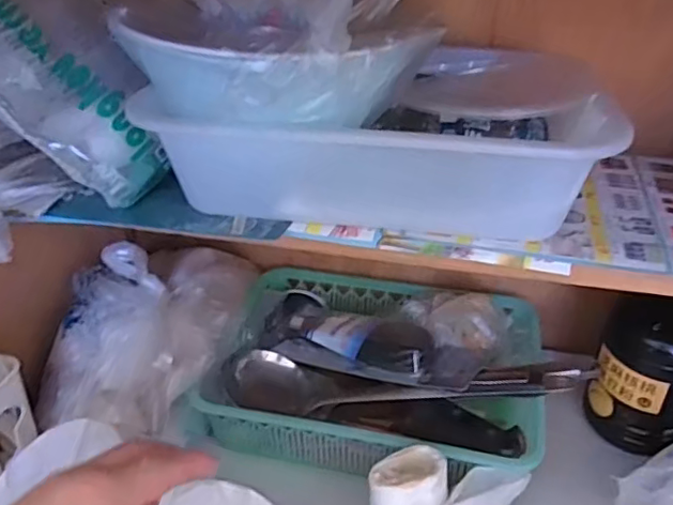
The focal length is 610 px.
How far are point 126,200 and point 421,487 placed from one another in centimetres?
30.8

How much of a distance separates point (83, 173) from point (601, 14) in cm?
46.3

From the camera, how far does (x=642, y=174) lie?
1.663 feet

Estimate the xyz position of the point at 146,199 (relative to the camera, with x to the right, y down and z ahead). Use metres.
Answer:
(-0.143, -0.040, 0.462)

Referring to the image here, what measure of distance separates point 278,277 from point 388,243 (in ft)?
1.11

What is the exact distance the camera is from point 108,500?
29.3 centimetres

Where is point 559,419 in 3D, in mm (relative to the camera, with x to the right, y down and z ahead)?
(236, 177, 637)

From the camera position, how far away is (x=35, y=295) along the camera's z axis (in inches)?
24.72

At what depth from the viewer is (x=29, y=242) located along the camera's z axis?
0.60 metres

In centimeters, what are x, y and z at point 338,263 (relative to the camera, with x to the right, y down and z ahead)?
(0.3, 1.4, 74.3)

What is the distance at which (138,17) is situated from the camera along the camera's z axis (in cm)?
45.9

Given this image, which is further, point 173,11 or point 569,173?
point 173,11

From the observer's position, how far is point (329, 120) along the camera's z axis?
379mm

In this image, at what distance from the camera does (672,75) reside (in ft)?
1.82

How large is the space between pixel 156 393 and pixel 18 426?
0.359 feet

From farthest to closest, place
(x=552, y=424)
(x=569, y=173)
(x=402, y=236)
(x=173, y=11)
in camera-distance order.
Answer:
(x=552, y=424) → (x=173, y=11) → (x=402, y=236) → (x=569, y=173)

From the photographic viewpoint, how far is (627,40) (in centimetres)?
54.6

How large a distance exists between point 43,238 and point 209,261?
0.16 metres

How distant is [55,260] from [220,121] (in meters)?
0.36

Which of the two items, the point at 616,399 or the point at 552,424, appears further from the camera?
the point at 552,424

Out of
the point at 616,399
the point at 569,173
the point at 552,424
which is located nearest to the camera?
the point at 569,173

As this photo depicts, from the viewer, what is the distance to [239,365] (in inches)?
24.10

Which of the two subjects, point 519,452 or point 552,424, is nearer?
point 519,452
